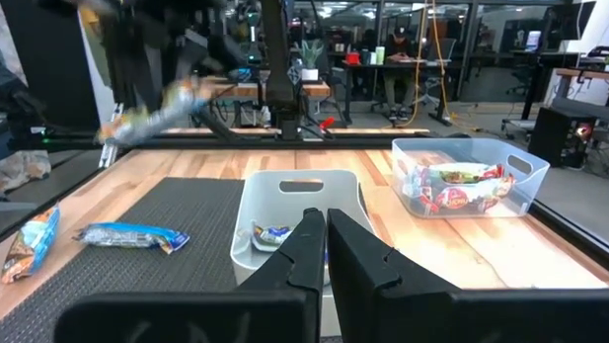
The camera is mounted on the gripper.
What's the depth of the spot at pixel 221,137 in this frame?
79 centimeters.
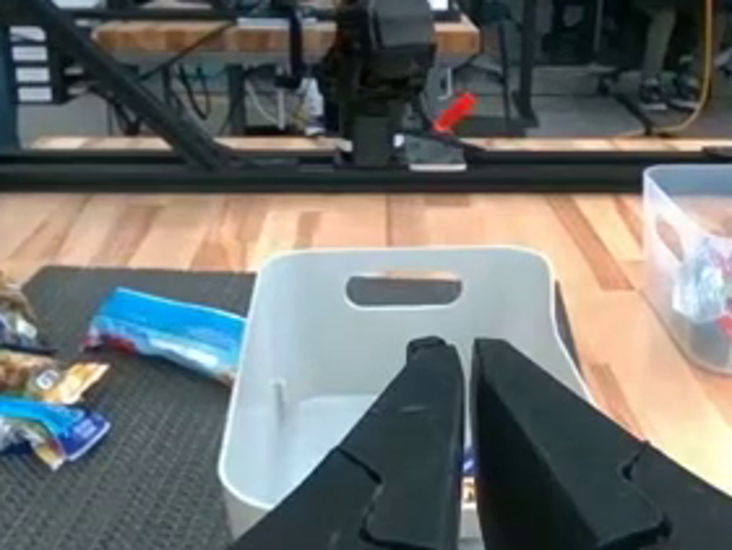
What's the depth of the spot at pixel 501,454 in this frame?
9 centimeters.
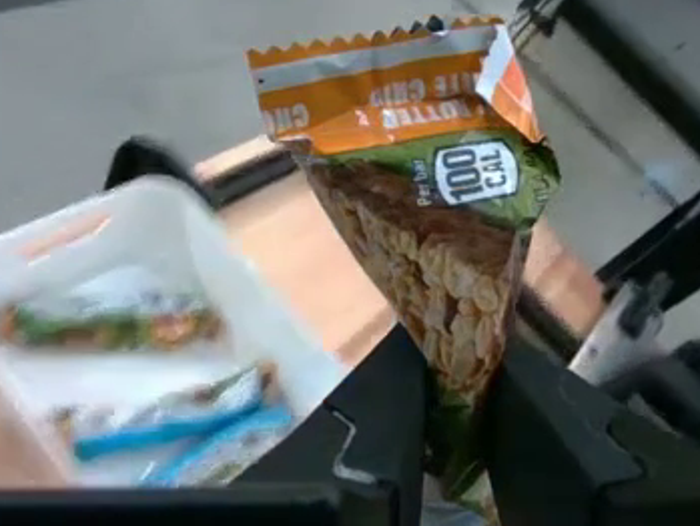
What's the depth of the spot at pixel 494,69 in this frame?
8 centimeters.
